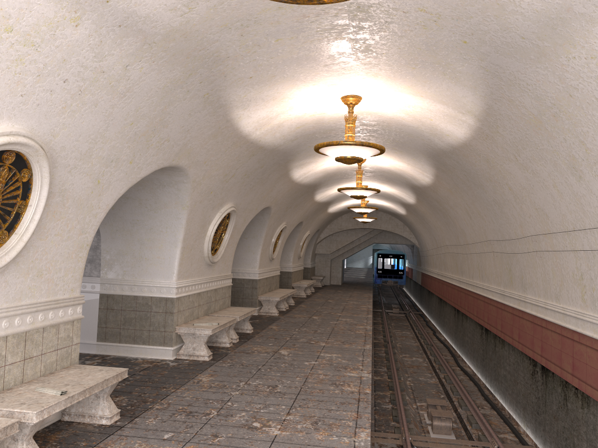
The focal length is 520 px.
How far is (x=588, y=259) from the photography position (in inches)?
229

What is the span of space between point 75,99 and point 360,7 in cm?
259

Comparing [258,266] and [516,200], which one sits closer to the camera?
[516,200]

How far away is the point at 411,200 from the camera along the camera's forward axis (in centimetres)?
1695

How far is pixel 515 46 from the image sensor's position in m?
4.37

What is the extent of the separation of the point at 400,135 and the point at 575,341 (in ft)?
14.5

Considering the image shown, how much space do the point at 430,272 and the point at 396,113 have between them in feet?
51.5

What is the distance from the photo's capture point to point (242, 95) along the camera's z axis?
20.7 ft

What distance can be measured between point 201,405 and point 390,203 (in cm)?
1583

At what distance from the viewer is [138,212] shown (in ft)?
26.7

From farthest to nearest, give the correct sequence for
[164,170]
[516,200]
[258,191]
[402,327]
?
[402,327]
[258,191]
[516,200]
[164,170]

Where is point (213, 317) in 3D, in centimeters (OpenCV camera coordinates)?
(-159, 173, 964)

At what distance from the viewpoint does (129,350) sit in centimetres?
831

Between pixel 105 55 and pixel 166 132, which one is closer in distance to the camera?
pixel 105 55

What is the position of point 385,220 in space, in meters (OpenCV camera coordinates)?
(4.36, -0.19, 26.19)

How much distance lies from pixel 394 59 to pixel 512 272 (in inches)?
202

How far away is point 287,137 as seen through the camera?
8.90 meters

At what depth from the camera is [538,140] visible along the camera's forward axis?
5639 millimetres

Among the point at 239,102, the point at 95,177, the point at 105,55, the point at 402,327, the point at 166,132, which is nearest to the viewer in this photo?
the point at 105,55

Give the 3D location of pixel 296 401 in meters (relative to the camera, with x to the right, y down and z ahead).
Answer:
(-0.03, 2.13, 6.20)

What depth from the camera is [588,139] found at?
184 inches

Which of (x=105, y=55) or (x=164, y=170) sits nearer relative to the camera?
(x=105, y=55)

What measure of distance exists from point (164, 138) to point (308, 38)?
6.57 feet
